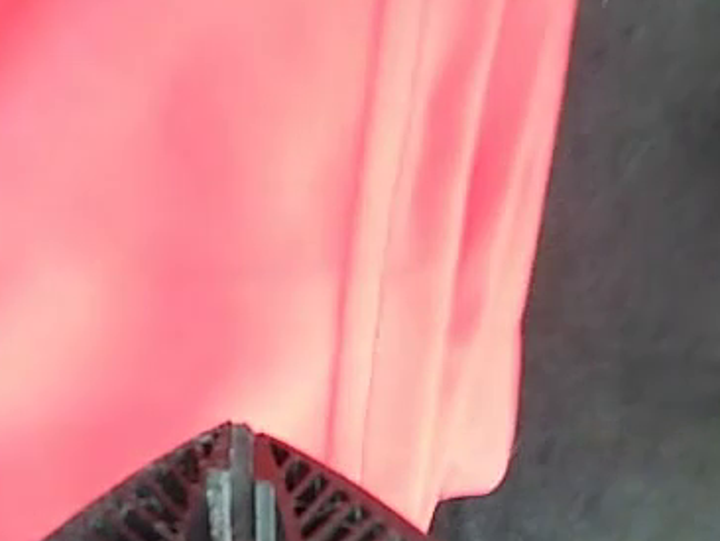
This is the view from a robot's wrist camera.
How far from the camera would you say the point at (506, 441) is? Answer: 18.5 cm
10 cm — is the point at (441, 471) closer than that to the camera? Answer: no
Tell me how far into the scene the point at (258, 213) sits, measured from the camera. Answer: 17.3 cm
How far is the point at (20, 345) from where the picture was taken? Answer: 17.0 cm
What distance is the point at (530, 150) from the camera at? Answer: 16.9 cm
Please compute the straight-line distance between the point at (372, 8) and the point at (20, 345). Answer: 9.2 cm
